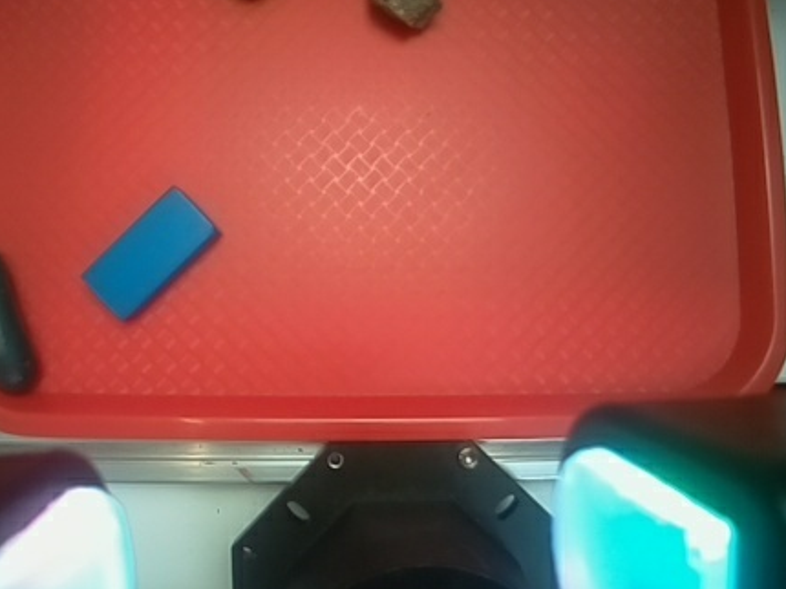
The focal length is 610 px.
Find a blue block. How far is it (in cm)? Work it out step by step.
Location: (152, 253)
Endpoints: (101, 302), (198, 208)
Size in pixels = sqrt((198 - 101)^2 + (302 - 208)^2) = 135 px
Physical size ≈ 6.8 cm
Distance from the camera = focal length * physical size / size in pixels = 610 * 6.8 / 135 = 30.7 cm
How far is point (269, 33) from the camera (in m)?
0.32
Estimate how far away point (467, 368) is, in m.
0.31
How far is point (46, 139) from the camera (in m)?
0.32
